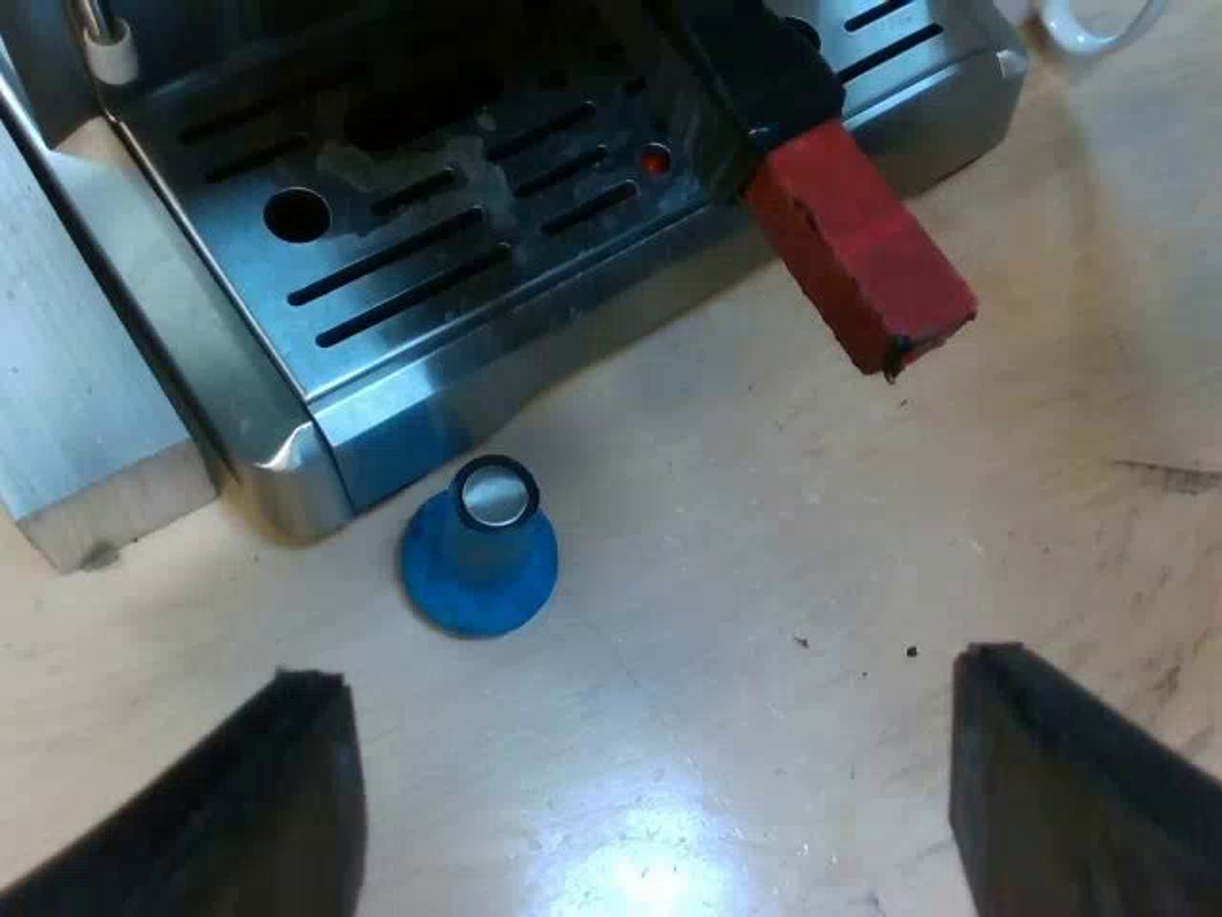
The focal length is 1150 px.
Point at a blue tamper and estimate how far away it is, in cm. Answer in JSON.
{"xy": [480, 551], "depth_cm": 32.6}
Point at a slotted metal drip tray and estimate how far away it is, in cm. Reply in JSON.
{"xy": [384, 270], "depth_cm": 34.9}
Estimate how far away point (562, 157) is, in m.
0.38
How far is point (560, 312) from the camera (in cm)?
35.9
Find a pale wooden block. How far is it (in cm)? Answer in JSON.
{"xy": [77, 421], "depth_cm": 32.2}
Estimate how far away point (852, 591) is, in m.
0.40
